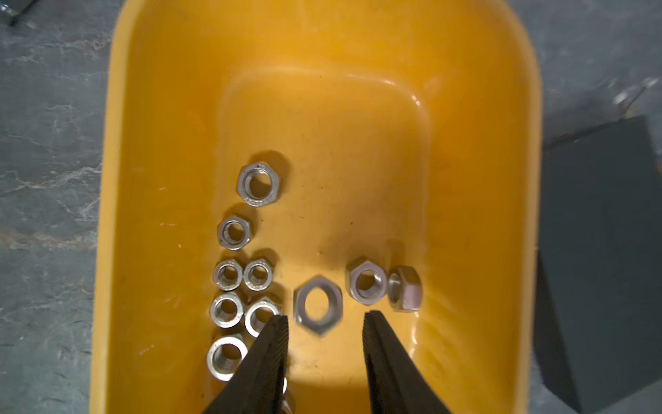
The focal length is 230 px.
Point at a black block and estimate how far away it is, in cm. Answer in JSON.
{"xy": [598, 292], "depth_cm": 14.9}
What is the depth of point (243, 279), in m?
0.142
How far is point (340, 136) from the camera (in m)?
0.151
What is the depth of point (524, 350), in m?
0.095
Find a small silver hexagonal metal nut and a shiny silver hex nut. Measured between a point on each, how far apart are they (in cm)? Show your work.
Small silver hexagonal metal nut: at (258, 168), depth ≈ 13.6 cm
Shiny silver hex nut: at (405, 288), depth ≈ 13.5 cm
Difference across the image ≈ 10.8 cm
Depth difference = 13.6 − 13.5 = 0.1 cm
Total distance = √(difference across the image² + depth difference²) = √(10.8² + 0.1²) = 10.8 cm
